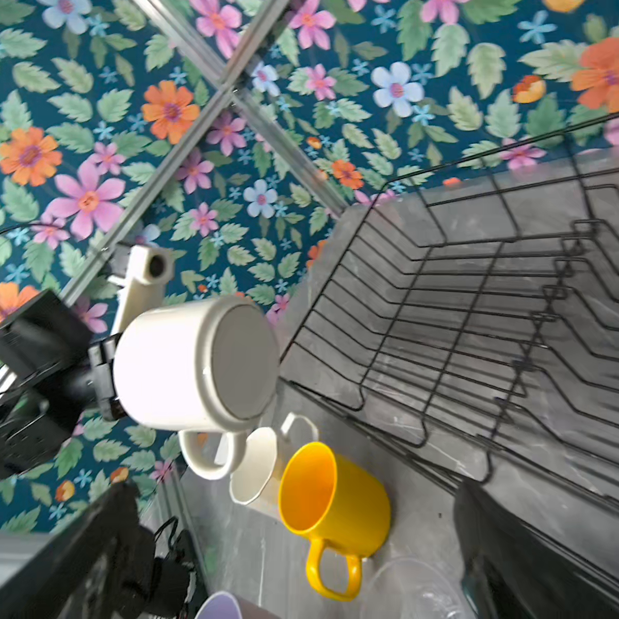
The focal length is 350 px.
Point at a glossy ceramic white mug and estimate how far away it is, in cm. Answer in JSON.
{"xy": [197, 353], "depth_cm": 19.1}
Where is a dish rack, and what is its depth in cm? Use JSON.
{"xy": [531, 327], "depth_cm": 37.1}
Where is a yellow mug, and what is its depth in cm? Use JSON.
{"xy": [335, 506], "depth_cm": 31.6}
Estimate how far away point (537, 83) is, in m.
0.436
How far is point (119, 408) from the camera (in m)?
0.289
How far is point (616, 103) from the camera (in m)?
0.403
